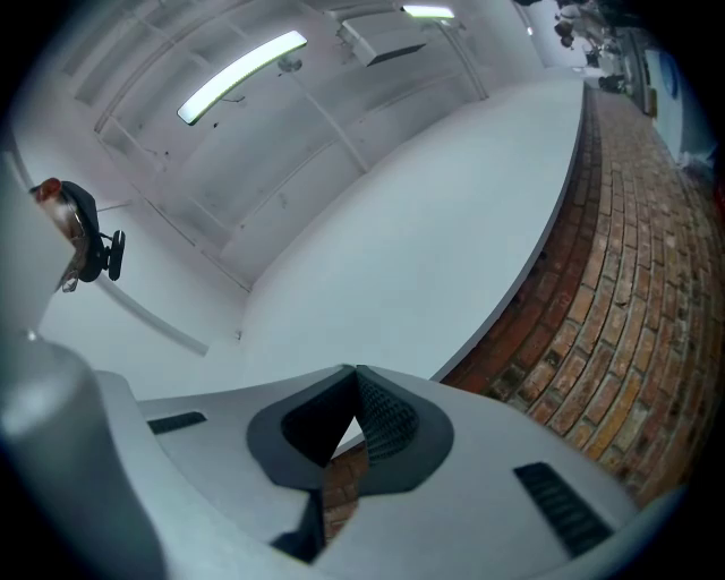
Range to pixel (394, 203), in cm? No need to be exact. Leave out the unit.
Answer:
82
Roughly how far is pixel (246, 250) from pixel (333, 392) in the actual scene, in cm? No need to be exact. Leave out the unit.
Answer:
184
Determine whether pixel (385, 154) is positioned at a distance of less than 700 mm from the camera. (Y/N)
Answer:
N
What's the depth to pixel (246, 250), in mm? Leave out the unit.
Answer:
1494
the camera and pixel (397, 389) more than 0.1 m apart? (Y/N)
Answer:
N
